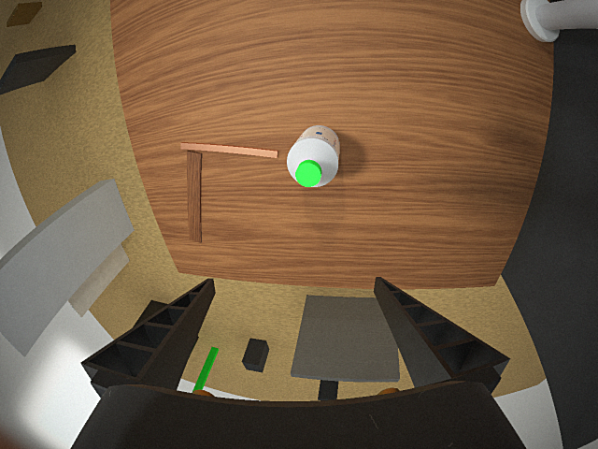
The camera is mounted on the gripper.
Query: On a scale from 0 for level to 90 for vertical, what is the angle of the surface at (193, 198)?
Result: ~0 deg
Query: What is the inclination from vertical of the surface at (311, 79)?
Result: ~90 deg
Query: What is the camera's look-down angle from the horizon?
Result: ~56 deg
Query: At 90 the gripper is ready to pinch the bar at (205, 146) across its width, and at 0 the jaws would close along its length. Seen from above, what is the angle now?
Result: ~5 deg
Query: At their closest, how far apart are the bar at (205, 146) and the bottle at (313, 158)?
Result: ~4 cm
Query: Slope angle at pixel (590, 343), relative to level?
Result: ~90 deg
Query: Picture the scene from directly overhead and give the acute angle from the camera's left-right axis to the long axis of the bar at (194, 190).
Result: ~78 deg
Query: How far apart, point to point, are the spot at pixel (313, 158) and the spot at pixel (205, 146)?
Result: ~24 cm
